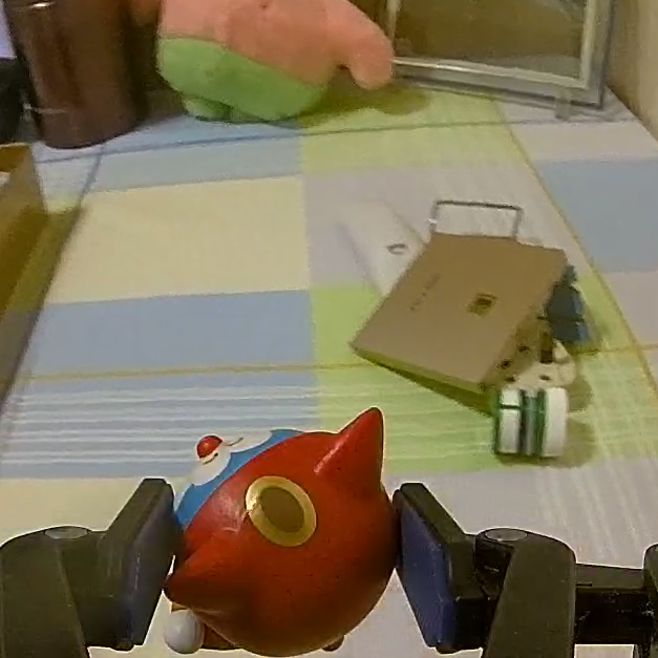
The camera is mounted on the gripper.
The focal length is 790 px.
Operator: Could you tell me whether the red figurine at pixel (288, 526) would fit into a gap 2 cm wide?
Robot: no
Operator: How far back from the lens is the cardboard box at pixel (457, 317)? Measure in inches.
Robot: 15 in
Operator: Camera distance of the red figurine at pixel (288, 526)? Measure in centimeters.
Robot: 12 cm
